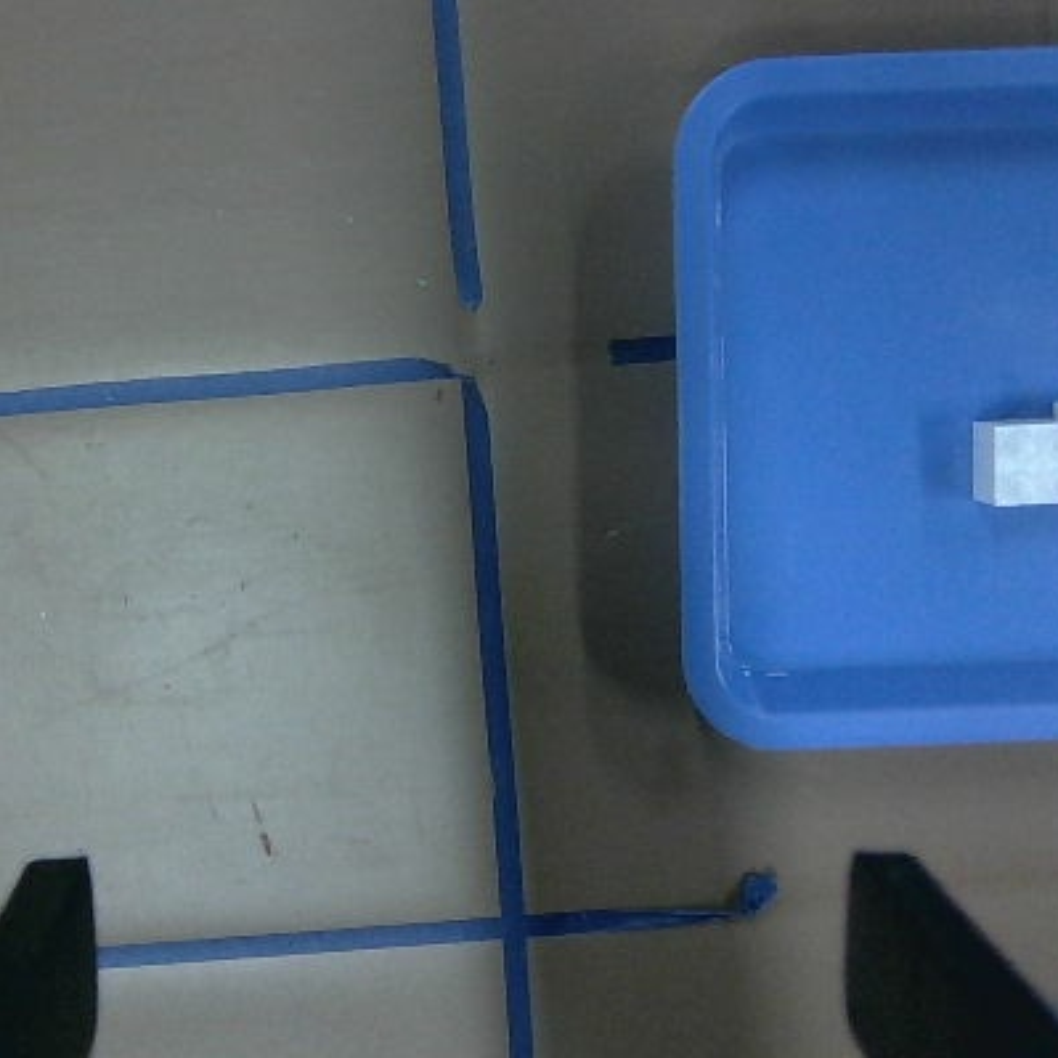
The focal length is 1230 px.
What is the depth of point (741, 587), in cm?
50.8
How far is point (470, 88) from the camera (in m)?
0.492
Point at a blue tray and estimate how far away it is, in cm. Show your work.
Location: (932, 247)
Edges: (947, 55), (959, 741)
Span in the image = √((959 − 947)² + (741 − 55)²) = 686 px
Actual span ≈ 26.5 cm
Distance = focal length × actual span ÷ span in the image = 1230 × 26.5 ÷ 686 = 47.5 cm
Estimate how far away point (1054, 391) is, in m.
0.499
